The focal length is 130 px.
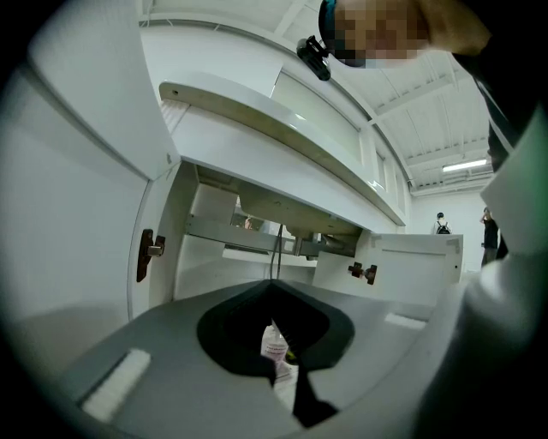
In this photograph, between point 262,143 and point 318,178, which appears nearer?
point 262,143

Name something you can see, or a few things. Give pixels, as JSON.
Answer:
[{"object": "small bottle", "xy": [276, 350]}]

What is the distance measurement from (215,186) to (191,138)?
443 millimetres

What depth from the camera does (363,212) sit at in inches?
12.91

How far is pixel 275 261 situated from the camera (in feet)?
2.30

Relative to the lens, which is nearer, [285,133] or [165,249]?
[285,133]

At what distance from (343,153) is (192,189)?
1.578 feet

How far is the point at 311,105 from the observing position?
1.22 metres

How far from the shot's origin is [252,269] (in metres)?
0.66

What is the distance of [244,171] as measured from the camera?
0.18 metres

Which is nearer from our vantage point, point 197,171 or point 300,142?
point 300,142

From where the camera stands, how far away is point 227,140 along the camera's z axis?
0.17m

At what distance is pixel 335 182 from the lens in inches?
10.71

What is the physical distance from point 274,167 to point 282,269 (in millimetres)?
655

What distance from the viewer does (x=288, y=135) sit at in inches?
7.66

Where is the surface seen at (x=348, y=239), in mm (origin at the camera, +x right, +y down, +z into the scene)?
(344, 103, 519)

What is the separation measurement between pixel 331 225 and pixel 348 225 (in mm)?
61

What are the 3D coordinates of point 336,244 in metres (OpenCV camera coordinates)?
(0.297, 0.129, 0.542)
